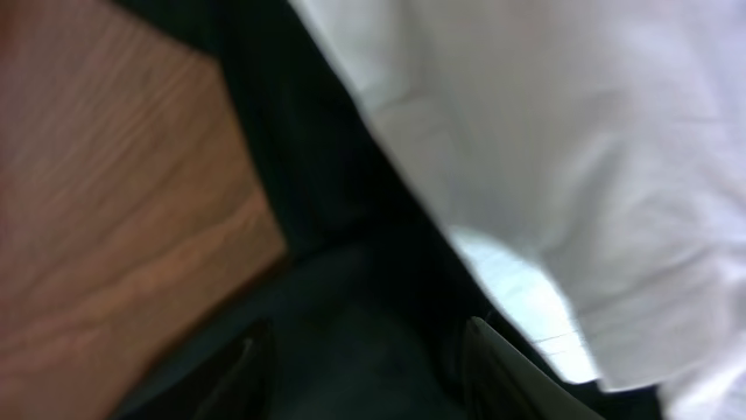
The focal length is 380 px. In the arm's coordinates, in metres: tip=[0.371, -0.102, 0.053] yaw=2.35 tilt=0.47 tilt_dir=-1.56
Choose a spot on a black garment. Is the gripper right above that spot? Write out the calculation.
Black garment: pixel (374, 301)
Spot straight below the gripper: (421, 279)
Offset right in the image ~ -0.020 m
Offset up in the image ~ -0.011 m
Image right, in the arm's axes = (cos(yaw), sin(yaw)) = (cos(2.35), sin(2.35)) = (-0.703, 0.711)
Image up, in the arm's axes = (-sin(yaw), cos(yaw)) = (-0.711, -0.703)
Move = offset right * image right + offset up * image up = -0.020 * (-0.703, 0.711) + (-0.011) * (-0.711, -0.703) = (0.022, -0.006) m
Goal = tip + move = (0.371, -0.102) + (0.022, -0.006) = (0.393, -0.108) m
Length of the move = sqrt(0.022**2 + (-0.006)**2) = 0.023 m
Lined up (within 0.02 m)? 0.023 >= 0.02, so no
